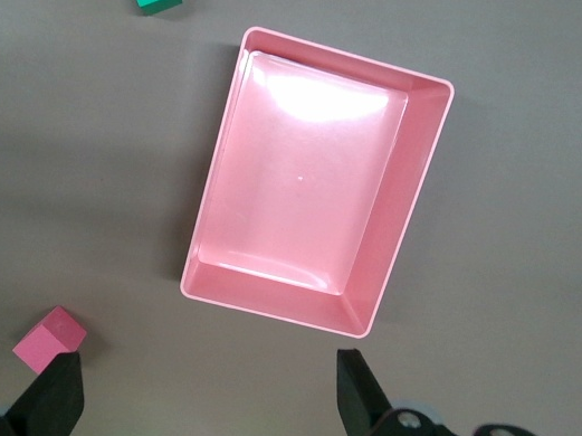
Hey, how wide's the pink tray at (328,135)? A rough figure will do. 10 in
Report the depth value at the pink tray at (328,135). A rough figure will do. 23 in
